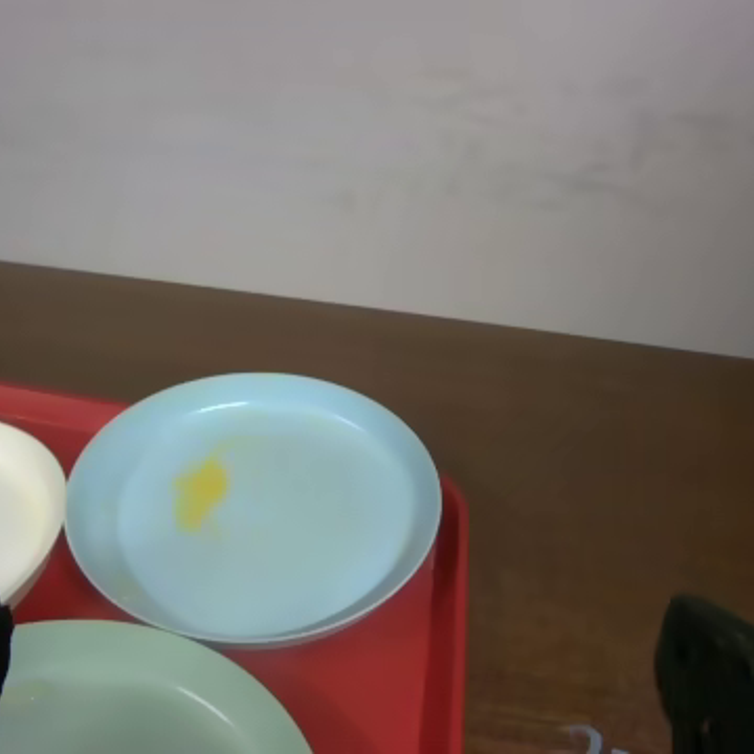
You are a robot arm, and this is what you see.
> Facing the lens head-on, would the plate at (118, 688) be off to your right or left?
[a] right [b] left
[a]
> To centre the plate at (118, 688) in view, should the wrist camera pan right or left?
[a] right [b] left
[b]
